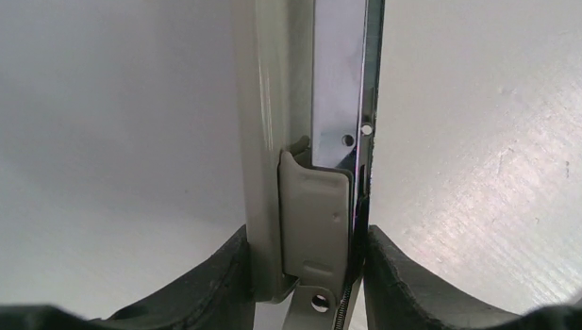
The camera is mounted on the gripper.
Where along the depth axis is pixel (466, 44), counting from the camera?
~13.2 centimeters
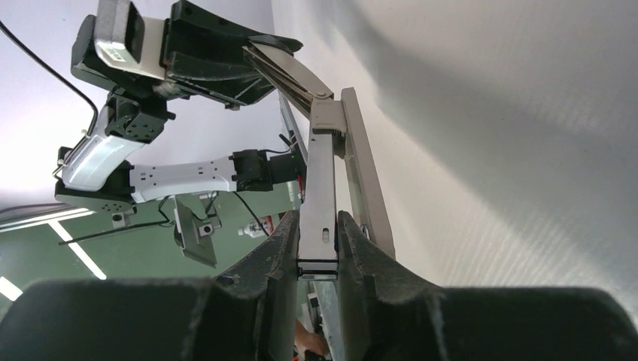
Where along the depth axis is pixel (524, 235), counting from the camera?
~12.2 centimeters
